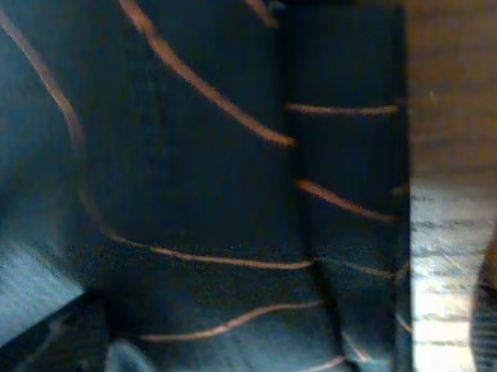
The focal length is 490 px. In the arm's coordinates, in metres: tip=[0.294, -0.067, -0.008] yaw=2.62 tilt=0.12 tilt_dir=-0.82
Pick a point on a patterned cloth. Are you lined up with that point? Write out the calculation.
Patterned cloth: at (107, 79)
Where the gripper would land: (285, 332)
Offset right in the picture: about -0.030 m
Offset up in the picture: about 0.048 m
Picture right, in the arm's axes = (cos(yaw), sin(yaw)) = (cos(2.62), sin(2.62)) = (-0.867, 0.498)
Picture up, in the arm's axes = (-sin(yaw), cos(yaw)) = (-0.498, -0.867)
Move = offset right * picture right + offset up * picture up = -0.030 * (-0.867, 0.498) + 0.048 * (-0.498, -0.867) = (0.002, -0.057) m
Target = tip + move = (0.294, -0.067) + (0.002, -0.057) = (0.296, -0.124) m
Distance to move = sqrt(0.002^2 + (-0.057)^2) = 0.057 m
Lined up (within 0.02 m)? 0.057 >= 0.02, so no
